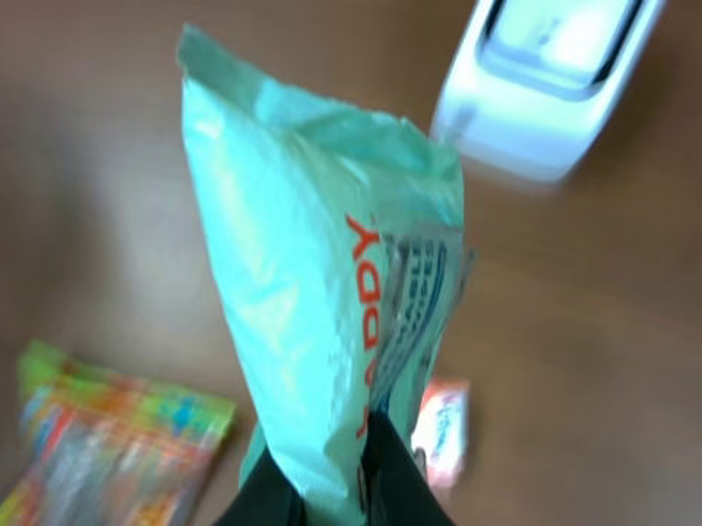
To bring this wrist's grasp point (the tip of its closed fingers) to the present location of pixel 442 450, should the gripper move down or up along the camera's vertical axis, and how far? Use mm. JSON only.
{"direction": "down", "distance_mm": 71}

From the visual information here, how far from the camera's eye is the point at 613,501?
285mm

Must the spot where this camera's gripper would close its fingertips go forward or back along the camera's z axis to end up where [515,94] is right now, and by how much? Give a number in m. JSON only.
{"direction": "forward", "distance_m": 0.175}

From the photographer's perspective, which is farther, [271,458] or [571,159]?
[571,159]

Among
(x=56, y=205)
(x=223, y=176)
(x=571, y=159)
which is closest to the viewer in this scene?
(x=223, y=176)

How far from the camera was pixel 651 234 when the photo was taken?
314 mm

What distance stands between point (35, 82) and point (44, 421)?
0.26 metres

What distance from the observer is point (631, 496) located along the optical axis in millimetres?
285

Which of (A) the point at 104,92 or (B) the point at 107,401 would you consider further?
(A) the point at 104,92

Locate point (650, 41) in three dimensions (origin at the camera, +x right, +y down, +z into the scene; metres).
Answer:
(0.212, -0.158, 0.339)

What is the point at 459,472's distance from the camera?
29.3 cm

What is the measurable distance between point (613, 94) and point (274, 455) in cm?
28.0

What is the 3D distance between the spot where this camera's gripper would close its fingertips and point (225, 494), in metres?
0.25

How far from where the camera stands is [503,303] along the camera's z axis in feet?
1.02

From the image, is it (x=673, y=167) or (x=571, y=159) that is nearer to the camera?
(x=571, y=159)

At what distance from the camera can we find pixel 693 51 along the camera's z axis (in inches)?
13.20

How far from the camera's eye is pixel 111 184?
0.35m

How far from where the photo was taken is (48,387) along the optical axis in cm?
29.3

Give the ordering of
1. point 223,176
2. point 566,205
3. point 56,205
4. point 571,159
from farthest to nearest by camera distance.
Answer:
point 56,205, point 566,205, point 571,159, point 223,176

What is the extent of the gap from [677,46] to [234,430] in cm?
40.5

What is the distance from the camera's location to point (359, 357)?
66 mm

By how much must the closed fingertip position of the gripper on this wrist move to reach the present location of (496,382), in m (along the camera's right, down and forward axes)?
(0.095, 0.041, 0.207)

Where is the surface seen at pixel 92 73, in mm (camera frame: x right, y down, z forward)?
(-204, -149, 366)

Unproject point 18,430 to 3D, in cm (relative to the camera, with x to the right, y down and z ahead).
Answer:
(-22.7, 11.4, 31.5)

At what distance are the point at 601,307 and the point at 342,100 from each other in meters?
0.23

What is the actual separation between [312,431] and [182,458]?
25.4cm

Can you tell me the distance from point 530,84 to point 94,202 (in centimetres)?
30.6
